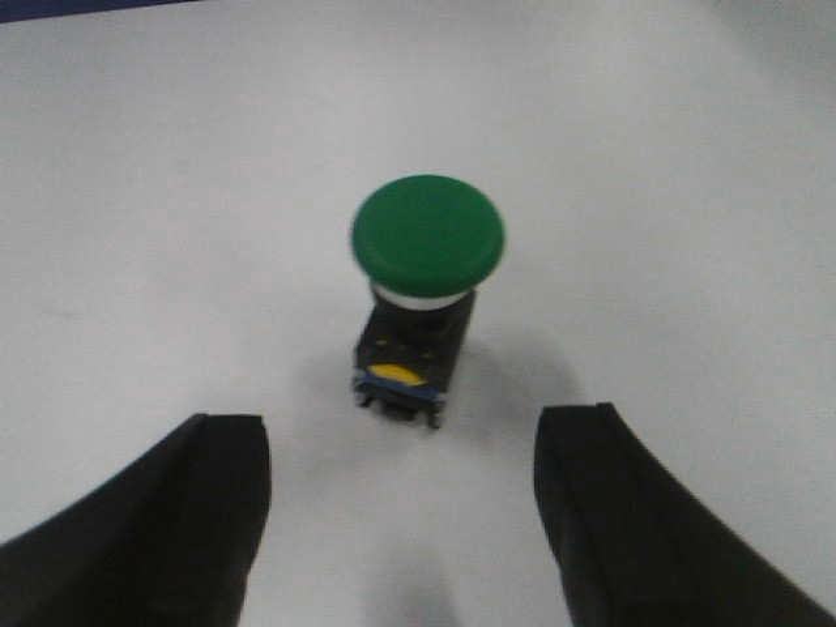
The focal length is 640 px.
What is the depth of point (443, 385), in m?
0.182
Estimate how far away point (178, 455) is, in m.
0.093
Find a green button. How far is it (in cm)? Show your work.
Pixel: (427, 235)
Edges: (353, 236), (503, 236)
Size in pixels = 503 - 353 = 150 px
Physical size ~ 3.7 cm
Distance from the camera = focal length * physical size / size in pixels = 640 * 3.7 / 150 = 15.8 cm
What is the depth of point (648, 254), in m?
0.248
